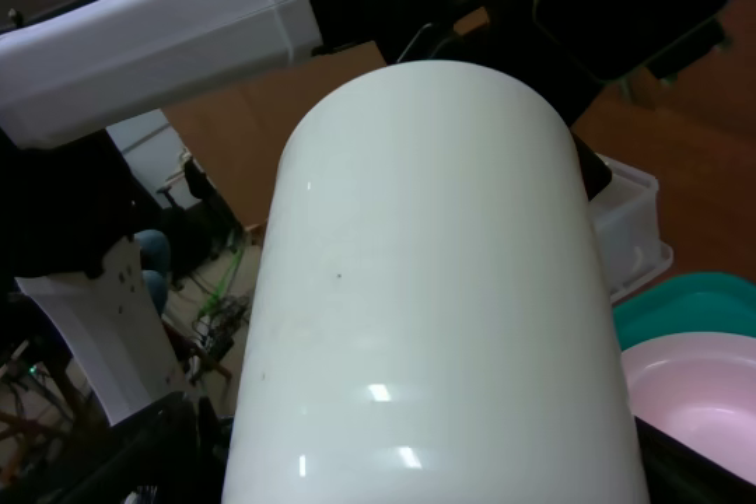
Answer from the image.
Query: How far forward until the jaws are level with the pink plate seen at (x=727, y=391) in centimeters? Number only.
Result: 21.2
Query: The pink plate, left or right of the fingertips, and how much in centimeters? Number only. Count right as positive.
Result: 27.6
